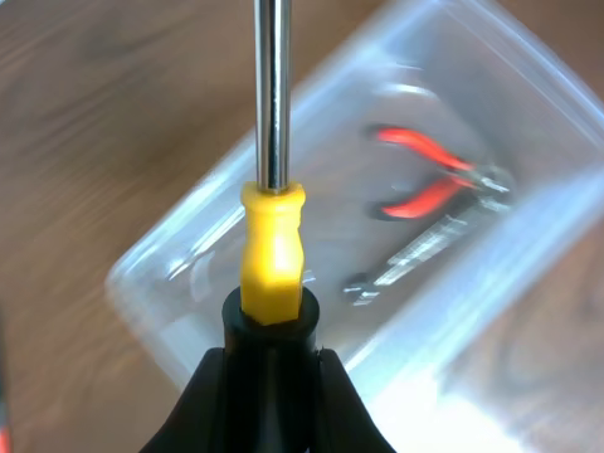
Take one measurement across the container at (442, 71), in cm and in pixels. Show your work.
Actual size ≈ 26.5 cm
Opposite edges: (314, 75), (521, 292)
Size in the image = √((521 - 314)² + (292 - 75)²) = 300 px
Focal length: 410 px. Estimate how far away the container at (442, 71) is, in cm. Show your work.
Depth = focal length × actual size / size in the image = 410 × 26.5 / 300 = 36.2 cm
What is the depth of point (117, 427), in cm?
34.5
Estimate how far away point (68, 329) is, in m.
0.36
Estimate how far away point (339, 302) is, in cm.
35.3
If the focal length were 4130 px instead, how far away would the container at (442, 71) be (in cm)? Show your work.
Depth = focal length × actual size / size in the image = 4130 × 26.5 / 300 = 364.8 cm
